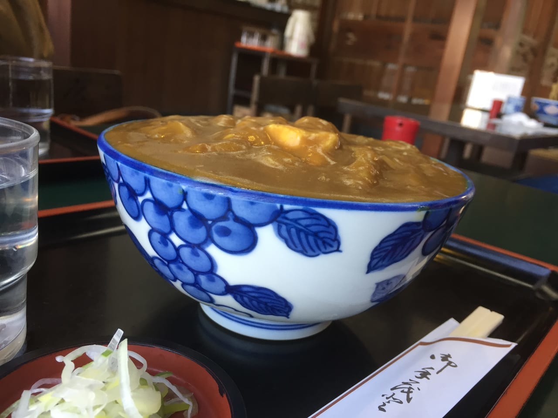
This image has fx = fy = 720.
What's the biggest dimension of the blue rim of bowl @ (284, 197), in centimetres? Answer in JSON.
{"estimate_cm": 15.2}
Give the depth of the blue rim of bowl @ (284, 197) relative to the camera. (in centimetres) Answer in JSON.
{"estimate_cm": 29.1}
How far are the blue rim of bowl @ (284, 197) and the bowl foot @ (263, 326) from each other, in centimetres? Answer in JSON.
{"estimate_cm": 8.8}
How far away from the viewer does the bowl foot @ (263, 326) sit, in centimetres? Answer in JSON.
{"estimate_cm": 35.3}
